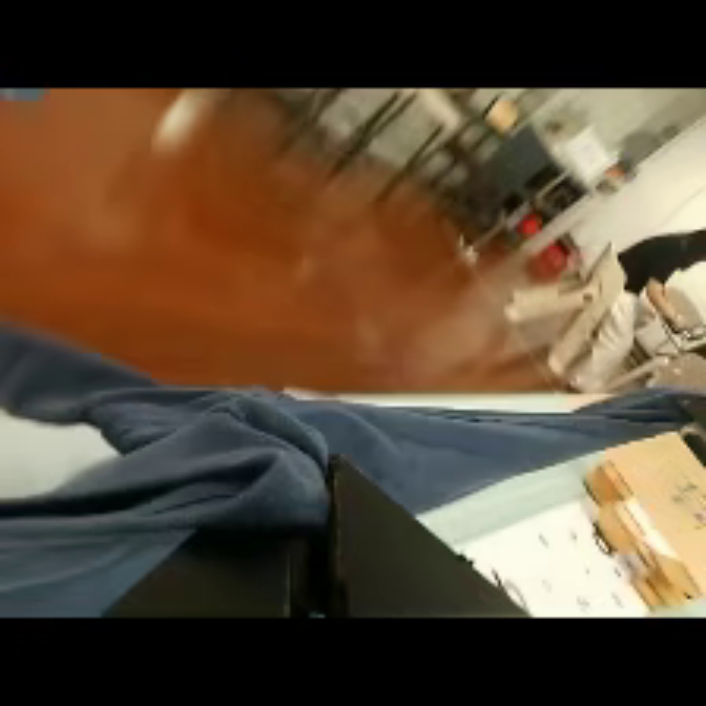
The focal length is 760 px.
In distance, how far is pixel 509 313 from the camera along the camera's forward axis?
12.031ft

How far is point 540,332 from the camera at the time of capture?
3.755 meters

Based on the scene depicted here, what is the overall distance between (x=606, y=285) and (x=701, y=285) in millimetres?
575

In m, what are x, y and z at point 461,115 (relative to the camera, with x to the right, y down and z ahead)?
(0.586, -1.105, 3.334)

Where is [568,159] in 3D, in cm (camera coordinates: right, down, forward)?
(120.6, -103.8, 379.8)

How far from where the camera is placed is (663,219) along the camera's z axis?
392.0cm

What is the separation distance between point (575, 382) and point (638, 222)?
1.061m

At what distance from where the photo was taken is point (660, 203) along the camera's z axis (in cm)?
393.7

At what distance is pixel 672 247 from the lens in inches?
133.83

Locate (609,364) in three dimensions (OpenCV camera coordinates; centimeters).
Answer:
(128.6, -0.7, 346.1)

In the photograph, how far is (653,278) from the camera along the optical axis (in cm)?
343.6

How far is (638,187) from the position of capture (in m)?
4.014

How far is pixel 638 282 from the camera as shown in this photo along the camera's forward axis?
3484 millimetres

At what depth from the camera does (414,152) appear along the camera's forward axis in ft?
11.549
